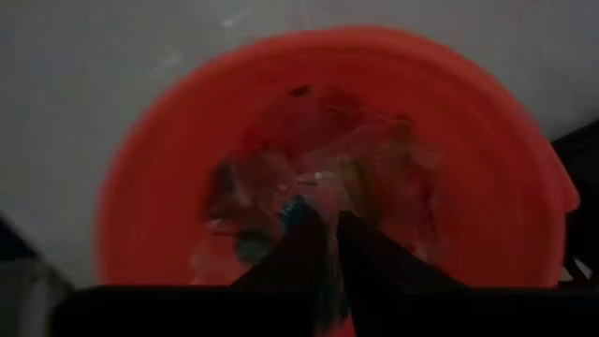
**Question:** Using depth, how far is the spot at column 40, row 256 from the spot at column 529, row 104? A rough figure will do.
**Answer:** 0.36 m or so.

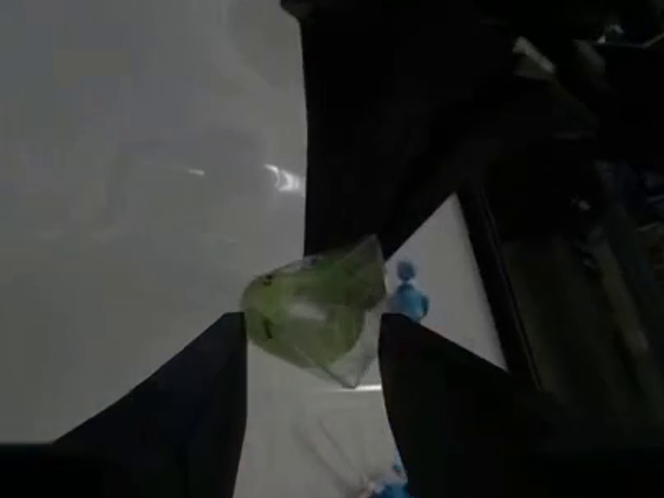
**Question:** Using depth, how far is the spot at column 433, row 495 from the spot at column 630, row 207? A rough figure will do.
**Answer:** 2.89 m or so.

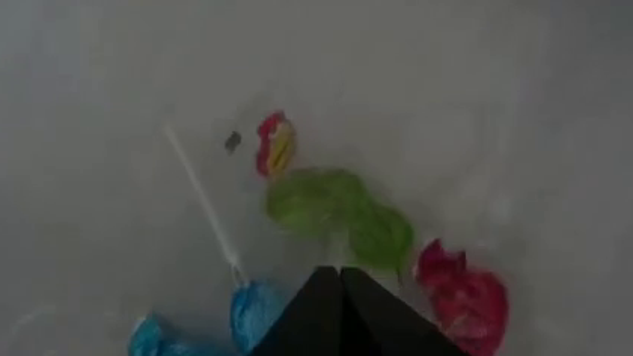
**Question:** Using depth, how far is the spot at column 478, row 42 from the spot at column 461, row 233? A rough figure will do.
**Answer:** 0.06 m or so.

